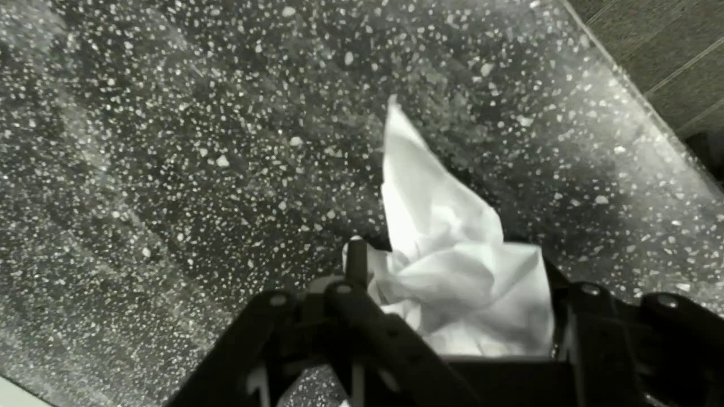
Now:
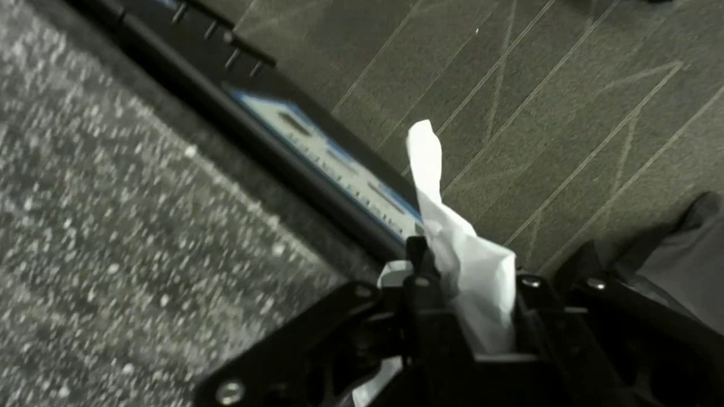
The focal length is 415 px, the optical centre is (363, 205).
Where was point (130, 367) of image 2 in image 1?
[296, 143]
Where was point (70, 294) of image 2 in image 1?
[232, 47]
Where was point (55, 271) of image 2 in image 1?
[215, 15]
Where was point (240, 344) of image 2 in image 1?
[434, 124]
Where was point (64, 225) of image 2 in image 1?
out of view
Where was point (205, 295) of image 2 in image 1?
[400, 56]
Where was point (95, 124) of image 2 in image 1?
out of view
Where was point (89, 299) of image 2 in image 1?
[255, 55]
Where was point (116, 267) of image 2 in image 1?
[291, 11]
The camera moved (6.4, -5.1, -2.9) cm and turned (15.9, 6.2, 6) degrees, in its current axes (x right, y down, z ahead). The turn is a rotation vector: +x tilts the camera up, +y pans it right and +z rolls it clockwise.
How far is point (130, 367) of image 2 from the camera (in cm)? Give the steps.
Same point in image 1: (296, 143)
Lens distortion: small
Corrected for the turn = (296, 143) rotated by (-15.9, -6.2, -6) degrees = (249, 269)
Shift in x = 249 - 130 = 119 px
Pixels from centre = 249 - 363 = -114 px
Depth = (focal length * move right - pixels from centre * move ahead) / shift = (415 * 6.4 - (-114) * (-2.9)) / 119 = (2656 - 330.6) / 119 = 2325.4 / 119 = 19.5 cm
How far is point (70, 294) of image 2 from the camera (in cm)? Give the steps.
Same point in image 1: (232, 47)
Lens distortion: small
Corrected for the turn = (232, 47) rotated by (-15.9, -6.2, -6) degrees = (180, 181)
Shift in y = 181 - 294 = -113 px
Pixels from centre = 181 - 205 = -24 px
Depth = (focal length * move down - pixels from centre * move ahead) / shift = (415 * (-5.1) - (-24) * (-2.9)) / (-113) = (-2116.5 - 69.6) / (-113) = -2186.1 / (-113) = 19.3 cm
